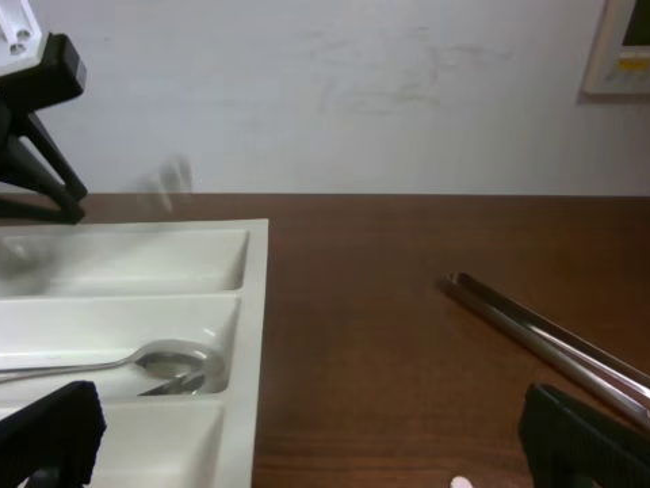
Input: Along the tool's pointing axis, how far past the tip is the spoon seen at (172, 358) (inches)?
Output: The gripper's remaining advance to be level with the spoon seen at (172, 358) is 7.5 inches.
Input: How much left-right adjustment before the fingers are lined up with the spoon seen at (172, 358) (inches)?
Output: The lateral shift required before the jaws line up with the spoon seen at (172, 358) is 4.0 inches to the left.
